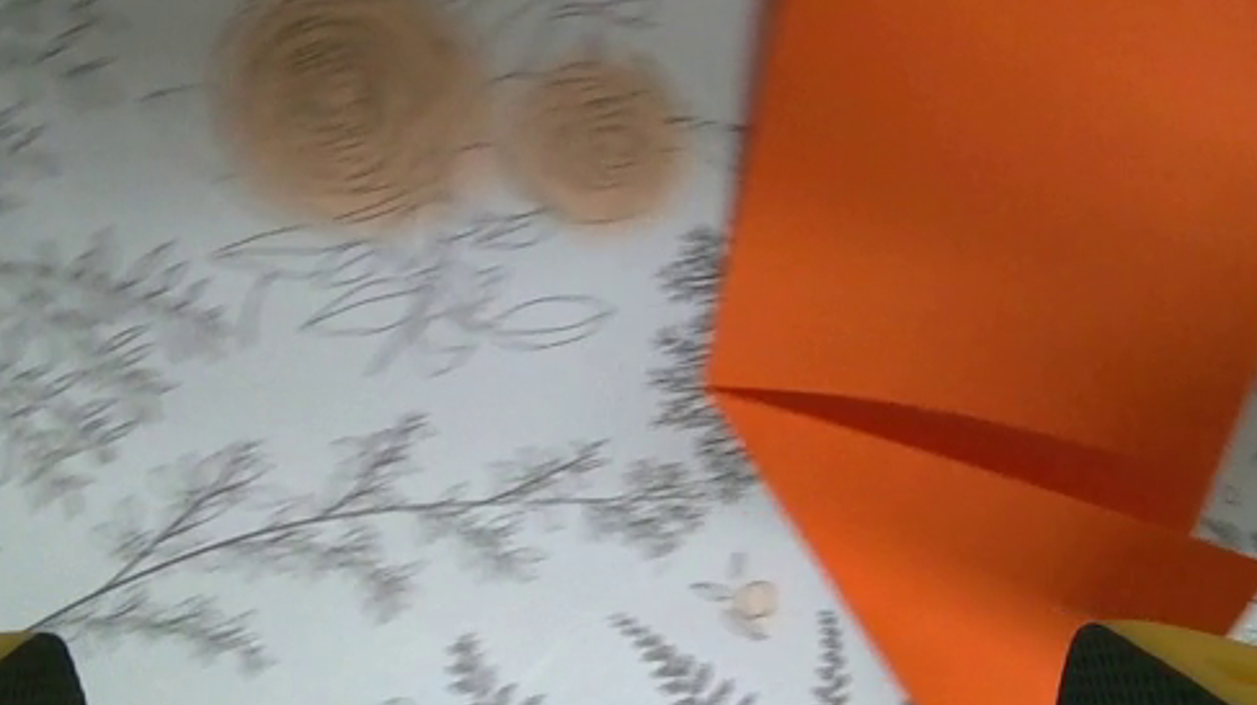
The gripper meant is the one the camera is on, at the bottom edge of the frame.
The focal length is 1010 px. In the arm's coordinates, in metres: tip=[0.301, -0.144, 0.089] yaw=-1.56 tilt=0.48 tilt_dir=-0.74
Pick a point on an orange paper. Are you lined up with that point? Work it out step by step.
Orange paper: pixel (1059, 109)
Where the gripper would land: (408, 471)
Error right in the picture ≈ 0.108 m
Error up in the picture ≈ 0.058 m
Picture right, in the arm's axes = (cos(yaw), sin(yaw)) = (cos(-1.56), sin(-1.56)) = (0.011, -1.000)
Picture up, in the arm's axes = (-sin(yaw), cos(yaw)) = (1.000, 0.011)
Move = error right × picture right + error up × picture up = 0.108 × (0.011, -1.000) + 0.058 × (1.000, 0.011) = (0.059, -0.107) m
New position = tip + move = (0.301, -0.144) + (0.059, -0.107) = (0.360, -0.251) m
Length of the move = √(0.059² + (-0.107)²) = 0.122 m
Lined up (within 0.02 m)? 0.122 ≥ 0.02, so no
